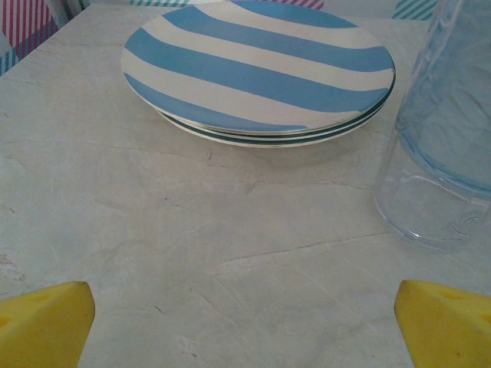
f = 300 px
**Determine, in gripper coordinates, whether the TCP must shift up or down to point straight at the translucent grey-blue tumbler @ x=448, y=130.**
up

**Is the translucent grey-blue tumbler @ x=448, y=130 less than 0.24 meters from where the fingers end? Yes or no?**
yes

